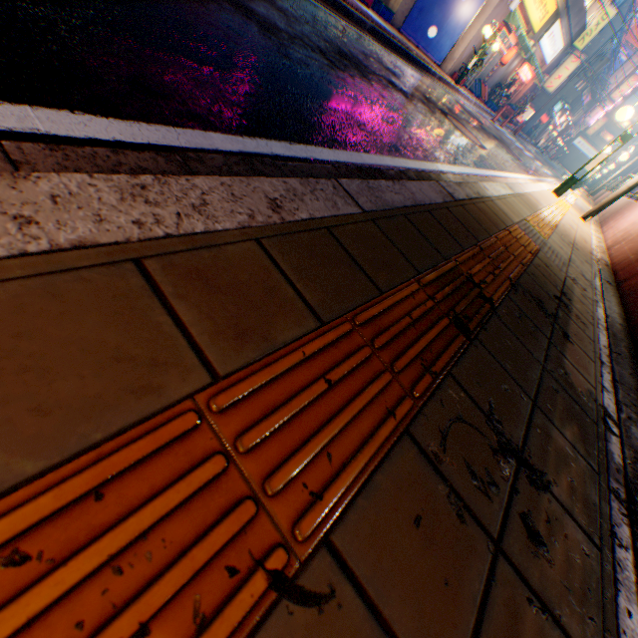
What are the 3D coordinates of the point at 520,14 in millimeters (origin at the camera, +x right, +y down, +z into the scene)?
(10995, -16588, 17375)

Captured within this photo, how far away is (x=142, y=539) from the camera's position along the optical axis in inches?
17.3

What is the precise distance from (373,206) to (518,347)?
3.13ft

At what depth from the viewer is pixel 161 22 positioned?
2.02 meters

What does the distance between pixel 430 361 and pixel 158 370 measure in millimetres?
806

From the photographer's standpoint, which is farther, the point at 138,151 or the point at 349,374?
the point at 138,151

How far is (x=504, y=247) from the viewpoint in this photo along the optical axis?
2.39m

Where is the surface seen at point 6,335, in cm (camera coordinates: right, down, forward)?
(-48, 3, 49)

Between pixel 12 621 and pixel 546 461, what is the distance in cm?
133

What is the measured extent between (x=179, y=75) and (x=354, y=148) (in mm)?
1352

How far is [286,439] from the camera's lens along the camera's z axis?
0.63 metres

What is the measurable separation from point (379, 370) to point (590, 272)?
177 inches

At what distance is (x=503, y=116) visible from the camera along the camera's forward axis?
2567cm

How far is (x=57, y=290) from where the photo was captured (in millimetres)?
570

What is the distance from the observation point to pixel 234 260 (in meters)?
0.84

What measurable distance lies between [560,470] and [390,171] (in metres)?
2.39

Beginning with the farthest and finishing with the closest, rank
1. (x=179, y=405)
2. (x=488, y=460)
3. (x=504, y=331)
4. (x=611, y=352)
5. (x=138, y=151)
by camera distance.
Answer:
(x=611, y=352) → (x=504, y=331) → (x=138, y=151) → (x=488, y=460) → (x=179, y=405)

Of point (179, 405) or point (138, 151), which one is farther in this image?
point (138, 151)

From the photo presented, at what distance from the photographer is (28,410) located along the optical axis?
0.46m

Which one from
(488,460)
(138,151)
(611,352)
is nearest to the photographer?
(488,460)

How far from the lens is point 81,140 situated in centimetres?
109

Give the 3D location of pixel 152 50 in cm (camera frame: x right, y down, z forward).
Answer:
(-91, -146, 174)

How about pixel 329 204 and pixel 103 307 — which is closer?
pixel 103 307
